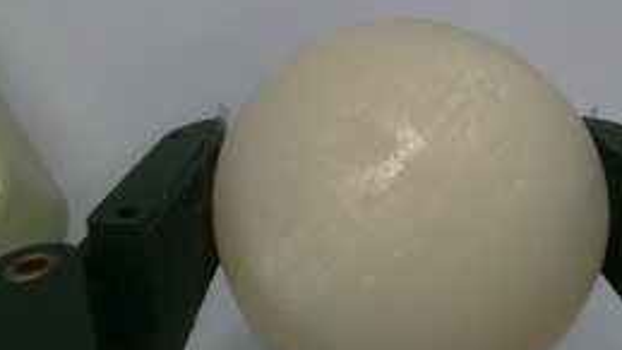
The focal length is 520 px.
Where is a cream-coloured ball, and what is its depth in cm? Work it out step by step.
Position in the image: (411, 190)
Endpoints: (214, 212), (606, 212)
Apparent span = 606 - 214 = 392 px
Physical span: about 6.1 cm
Distance from the camera = focal length * physical span / apparent span = 520 * 6.1 / 392 = 8.1 cm
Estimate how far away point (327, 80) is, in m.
0.083
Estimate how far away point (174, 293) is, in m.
0.073
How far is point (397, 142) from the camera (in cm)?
7.6
